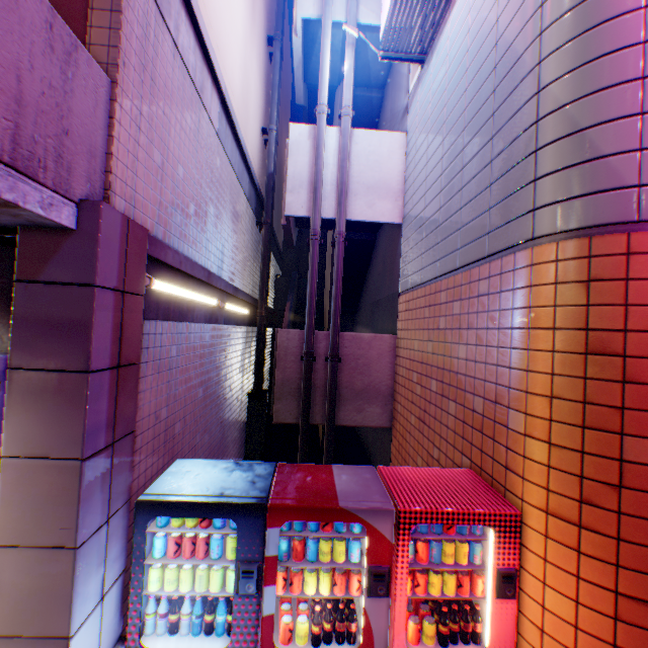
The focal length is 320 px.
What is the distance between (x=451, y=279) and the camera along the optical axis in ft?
15.2

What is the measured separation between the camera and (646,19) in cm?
248

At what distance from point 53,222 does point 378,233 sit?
893 cm

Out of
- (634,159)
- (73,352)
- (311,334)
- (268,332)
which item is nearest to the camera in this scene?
(73,352)

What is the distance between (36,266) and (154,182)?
1395mm

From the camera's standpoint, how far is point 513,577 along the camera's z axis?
286 cm

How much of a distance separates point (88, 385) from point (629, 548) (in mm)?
4042

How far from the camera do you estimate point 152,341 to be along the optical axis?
328cm

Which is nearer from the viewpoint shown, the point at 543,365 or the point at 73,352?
the point at 73,352

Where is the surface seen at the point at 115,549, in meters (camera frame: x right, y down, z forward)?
(-1.68, 1.82, 2.62)

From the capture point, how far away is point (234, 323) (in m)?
6.77

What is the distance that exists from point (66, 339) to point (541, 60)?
4.63 metres

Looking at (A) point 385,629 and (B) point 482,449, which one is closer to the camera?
(A) point 385,629

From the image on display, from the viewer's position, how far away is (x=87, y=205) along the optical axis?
2.22 metres

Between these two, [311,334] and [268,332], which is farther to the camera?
[268,332]

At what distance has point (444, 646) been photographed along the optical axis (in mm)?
2918

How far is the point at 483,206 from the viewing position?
3.85 m

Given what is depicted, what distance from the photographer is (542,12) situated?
303cm

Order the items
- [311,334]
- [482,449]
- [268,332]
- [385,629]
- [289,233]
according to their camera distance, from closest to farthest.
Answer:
[385,629] → [482,449] → [311,334] → [289,233] → [268,332]

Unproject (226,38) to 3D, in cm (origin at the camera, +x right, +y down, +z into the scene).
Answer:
(-156, -456, 518)

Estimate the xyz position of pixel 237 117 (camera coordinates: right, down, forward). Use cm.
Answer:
(-164, -391, 615)

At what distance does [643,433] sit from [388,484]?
208 cm

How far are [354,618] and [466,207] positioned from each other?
4.69m
